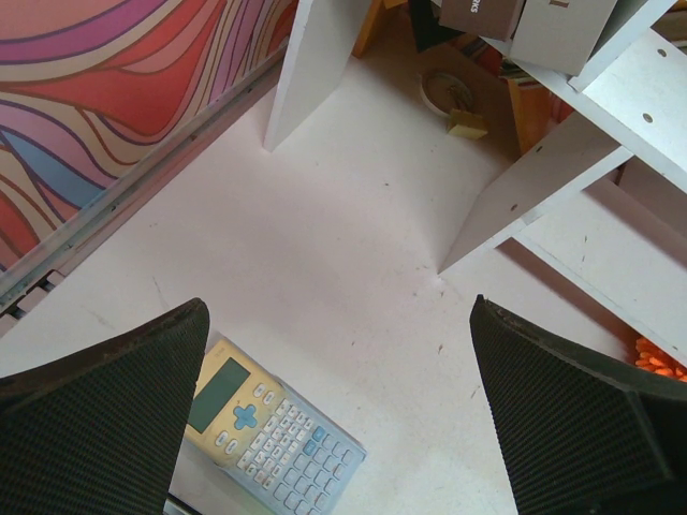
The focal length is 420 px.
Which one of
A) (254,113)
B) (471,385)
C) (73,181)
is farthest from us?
(254,113)

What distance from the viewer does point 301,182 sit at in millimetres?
468

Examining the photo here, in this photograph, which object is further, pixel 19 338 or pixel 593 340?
pixel 593 340

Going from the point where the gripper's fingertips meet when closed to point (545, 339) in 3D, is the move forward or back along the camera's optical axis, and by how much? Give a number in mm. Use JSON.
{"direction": "back", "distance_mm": 47}

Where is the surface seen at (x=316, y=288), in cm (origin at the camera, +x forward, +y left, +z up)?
(42.4, 2.8, -3.1)

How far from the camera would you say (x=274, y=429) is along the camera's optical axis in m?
0.343

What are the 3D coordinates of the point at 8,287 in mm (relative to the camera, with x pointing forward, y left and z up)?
(379, 305, -27)

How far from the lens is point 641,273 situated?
403mm

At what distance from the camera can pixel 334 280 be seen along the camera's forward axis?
43.4 cm

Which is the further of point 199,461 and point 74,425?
point 199,461

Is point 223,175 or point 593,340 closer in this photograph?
point 223,175

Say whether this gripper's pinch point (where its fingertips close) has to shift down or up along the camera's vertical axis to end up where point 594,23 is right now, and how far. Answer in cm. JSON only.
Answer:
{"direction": "up", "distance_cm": 14.4}

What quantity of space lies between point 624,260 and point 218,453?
40.5cm

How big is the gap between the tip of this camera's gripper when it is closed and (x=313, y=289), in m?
0.275

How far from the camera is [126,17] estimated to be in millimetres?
327

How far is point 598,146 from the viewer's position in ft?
1.006

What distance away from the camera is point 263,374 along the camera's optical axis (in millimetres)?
360

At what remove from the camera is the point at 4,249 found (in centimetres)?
36.3

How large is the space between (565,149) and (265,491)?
1.235ft

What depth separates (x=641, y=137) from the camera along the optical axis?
0.874 feet

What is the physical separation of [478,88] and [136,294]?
560mm

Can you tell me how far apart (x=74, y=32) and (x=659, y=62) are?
0.432 meters

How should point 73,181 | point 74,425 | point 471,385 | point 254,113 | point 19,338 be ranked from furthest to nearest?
point 254,113, point 471,385, point 73,181, point 19,338, point 74,425

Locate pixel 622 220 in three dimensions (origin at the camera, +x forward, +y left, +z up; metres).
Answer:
(0.426, -0.284, 0.037)

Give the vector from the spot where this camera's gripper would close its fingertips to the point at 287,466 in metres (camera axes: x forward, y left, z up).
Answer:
(0.186, 0.043, -0.149)

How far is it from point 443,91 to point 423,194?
7.66 inches

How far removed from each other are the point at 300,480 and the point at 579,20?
362 millimetres
